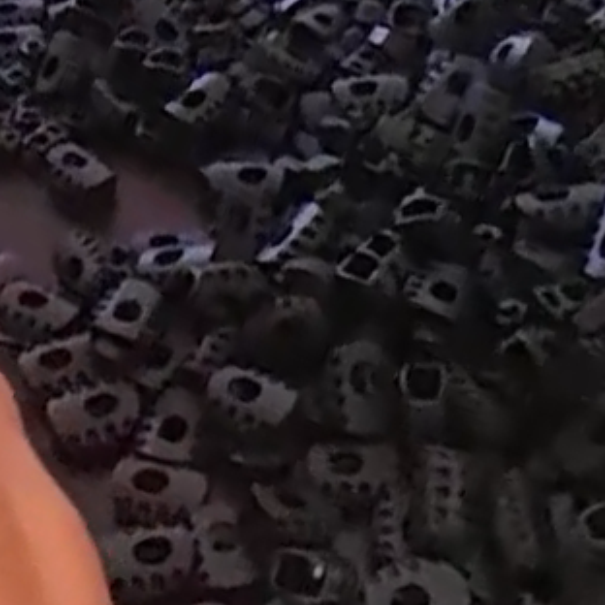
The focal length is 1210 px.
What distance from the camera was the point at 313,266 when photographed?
0.296m

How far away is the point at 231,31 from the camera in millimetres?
370

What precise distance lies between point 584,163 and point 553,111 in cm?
2.2

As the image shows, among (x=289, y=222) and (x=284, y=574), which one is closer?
(x=284, y=574)

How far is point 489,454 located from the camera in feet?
0.850

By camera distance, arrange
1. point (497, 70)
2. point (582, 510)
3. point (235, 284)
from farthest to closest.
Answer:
point (497, 70) > point (235, 284) > point (582, 510)

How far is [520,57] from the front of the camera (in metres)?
0.327

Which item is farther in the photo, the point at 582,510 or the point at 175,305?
the point at 175,305

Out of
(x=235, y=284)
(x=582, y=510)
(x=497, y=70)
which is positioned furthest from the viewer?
(x=497, y=70)

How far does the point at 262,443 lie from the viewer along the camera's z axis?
10.78 inches

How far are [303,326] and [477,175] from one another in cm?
6.2

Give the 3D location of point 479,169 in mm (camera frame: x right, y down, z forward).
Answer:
(45, -34, 309)

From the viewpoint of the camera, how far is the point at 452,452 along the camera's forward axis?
25.9 cm

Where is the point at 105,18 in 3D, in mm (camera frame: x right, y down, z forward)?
(-62, -90, 378)

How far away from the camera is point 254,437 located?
0.274 metres

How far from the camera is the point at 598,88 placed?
31.2 cm

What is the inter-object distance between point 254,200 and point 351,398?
70 mm

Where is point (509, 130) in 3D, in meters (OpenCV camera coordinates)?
(0.053, -0.044, 0.315)

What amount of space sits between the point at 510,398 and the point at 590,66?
0.328 ft

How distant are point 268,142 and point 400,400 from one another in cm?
9.7

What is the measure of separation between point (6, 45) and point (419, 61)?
0.133 metres

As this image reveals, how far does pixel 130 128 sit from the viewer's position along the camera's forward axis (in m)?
0.350
